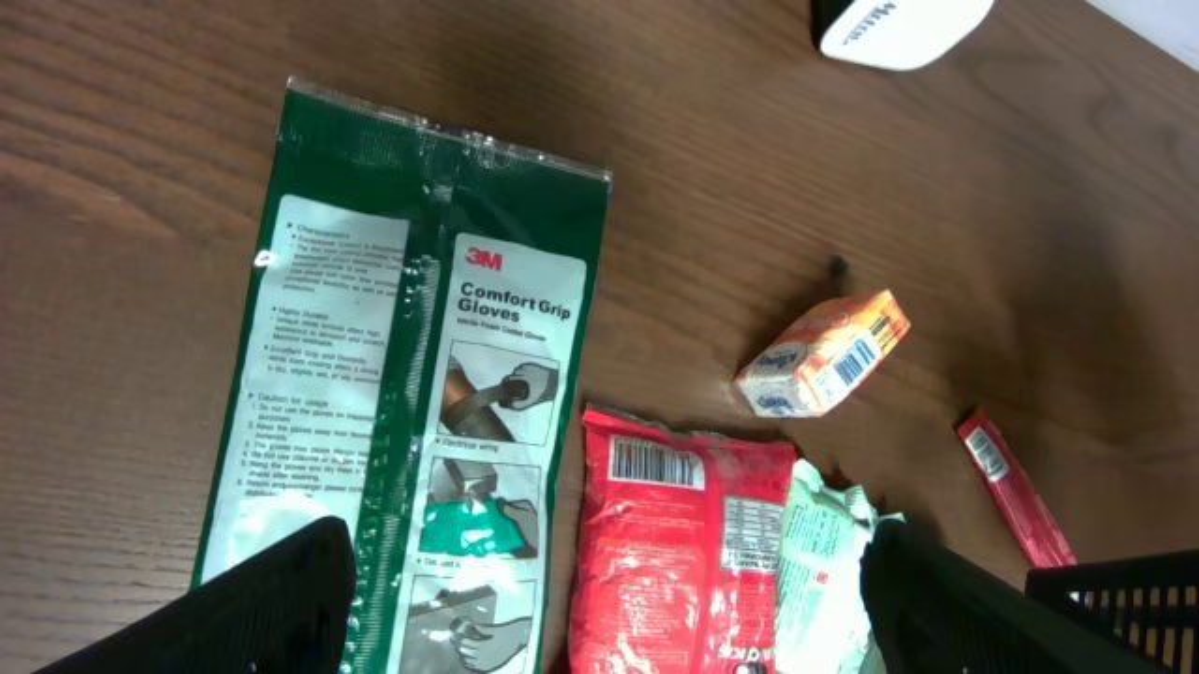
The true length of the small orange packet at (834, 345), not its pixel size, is 87 mm.
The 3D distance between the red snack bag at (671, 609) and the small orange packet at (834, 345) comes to 138 mm.
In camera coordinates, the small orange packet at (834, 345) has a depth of 280 mm.
